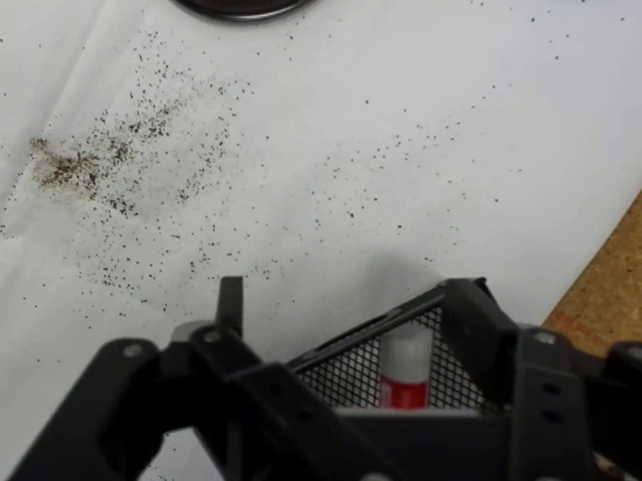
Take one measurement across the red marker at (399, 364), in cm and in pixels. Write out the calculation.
Real span: about 2.0 cm
Endpoints: (379, 364), (430, 366)
Apparent span = sqrt((430 - 379)^2 + (366 - 364)^2) = 51 px
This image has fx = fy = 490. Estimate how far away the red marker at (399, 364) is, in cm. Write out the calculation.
Depth = focal length * real span / apparent span = 490 * 2.0 / 51 = 19.2 cm
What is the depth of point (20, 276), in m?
0.257
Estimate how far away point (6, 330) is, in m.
0.256
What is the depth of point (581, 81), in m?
0.218
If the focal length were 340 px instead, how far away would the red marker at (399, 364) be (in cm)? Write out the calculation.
Depth = focal length * real span / apparent span = 340 * 2.0 / 51 = 13.3 cm
